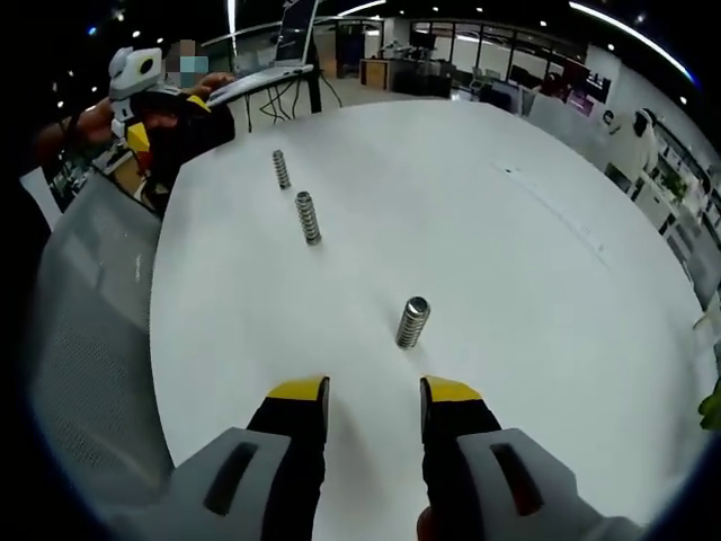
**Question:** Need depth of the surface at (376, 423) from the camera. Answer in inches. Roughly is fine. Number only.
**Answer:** 6

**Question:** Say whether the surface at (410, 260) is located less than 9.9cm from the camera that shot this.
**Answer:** No.

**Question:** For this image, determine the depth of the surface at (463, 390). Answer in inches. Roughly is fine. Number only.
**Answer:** 3

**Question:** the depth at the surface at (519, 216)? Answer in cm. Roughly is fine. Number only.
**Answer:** 28

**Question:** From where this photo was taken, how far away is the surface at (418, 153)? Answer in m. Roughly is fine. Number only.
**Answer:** 0.37

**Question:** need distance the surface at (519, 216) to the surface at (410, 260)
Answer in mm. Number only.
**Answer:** 186

